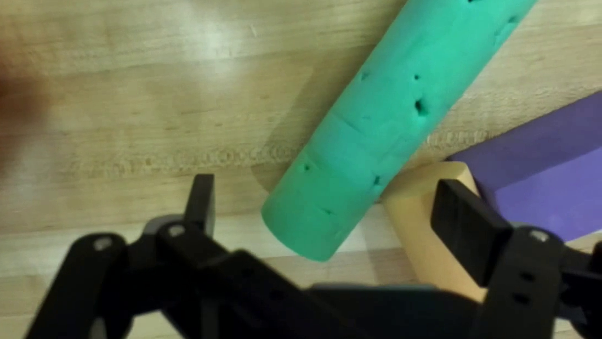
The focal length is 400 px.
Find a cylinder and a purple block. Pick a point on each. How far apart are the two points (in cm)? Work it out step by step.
Cylinder: pixel (416, 92), depth: about 14.3 cm
Purple block: pixel (547, 169), depth: about 14.9 cm
Offset in the image plane: about 5.8 cm
Depth offset = 14.9 - 14.3 = 0.6 cm
Total distance = sqrt(offset in the image plane^2 + depth offset^2) = sqrt(5.8^2 + 0.6^2) = 5.8 cm
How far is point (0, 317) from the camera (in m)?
0.225
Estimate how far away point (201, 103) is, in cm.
18.3
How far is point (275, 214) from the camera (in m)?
0.168
